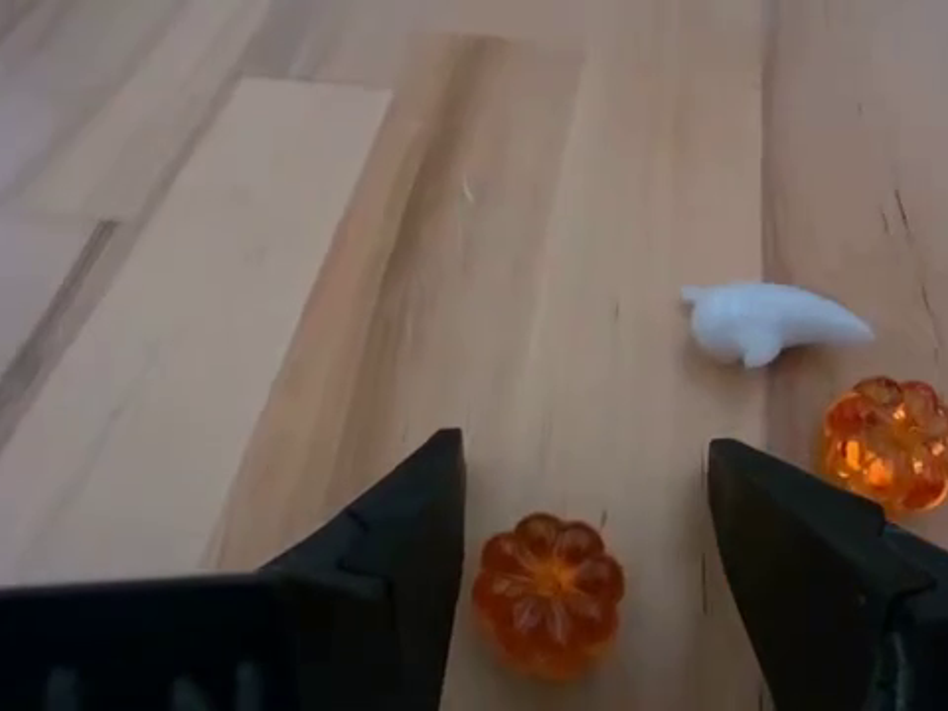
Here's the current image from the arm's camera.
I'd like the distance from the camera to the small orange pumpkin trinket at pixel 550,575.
The camera is 99 mm from the small orange pumpkin trinket at pixel 550,575.
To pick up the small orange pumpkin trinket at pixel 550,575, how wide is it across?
roughly 22 mm
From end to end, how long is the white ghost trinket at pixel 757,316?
I'd say 33 mm.
